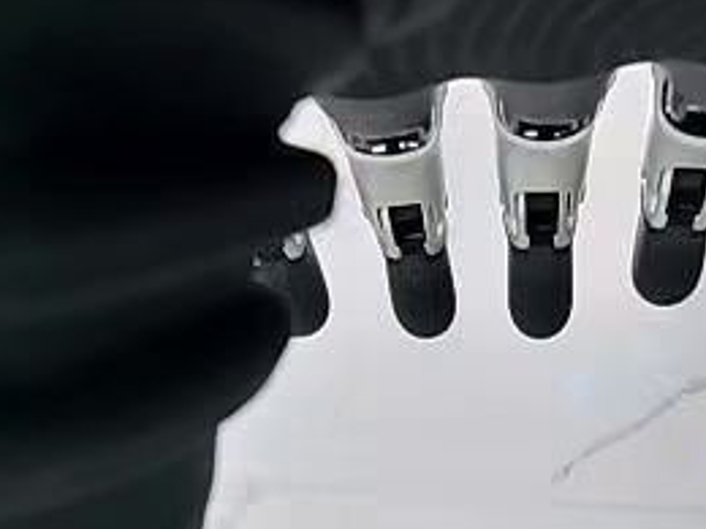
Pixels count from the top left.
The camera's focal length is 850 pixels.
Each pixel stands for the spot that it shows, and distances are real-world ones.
the spot at [579, 378] ↔ the spot at [473, 28] distance:
97 cm.
farther of the spot at [202, 364] and the spot at [579, 378]:
The spot at [579, 378].
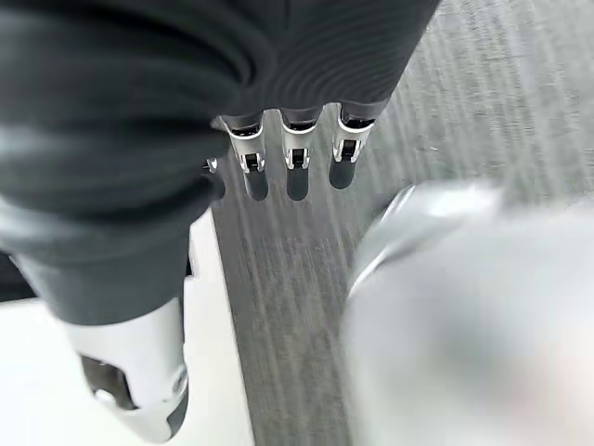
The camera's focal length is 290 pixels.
the spot at [195, 311] ↔ the spot at [331, 293] distance:
31 cm.
farther of the spot at [344, 192] and the spot at [381, 101]:
The spot at [344, 192].
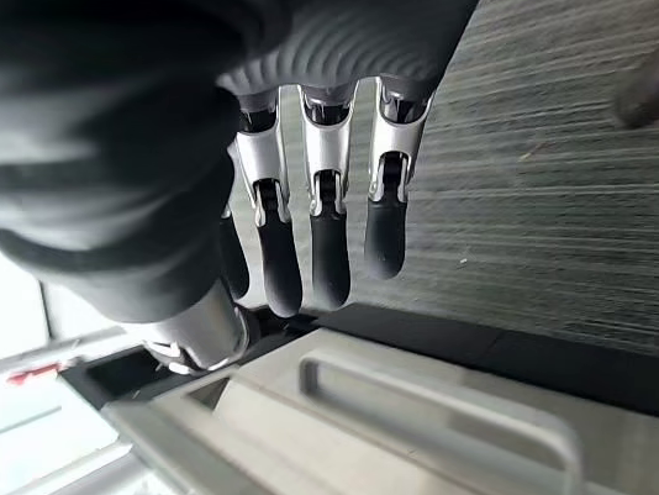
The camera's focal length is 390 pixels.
the spot at [301, 31] ↔ the spot at [288, 293] distance:
12 cm.
farther of the spot at [288, 293] and the spot at [520, 152]:
The spot at [520, 152].
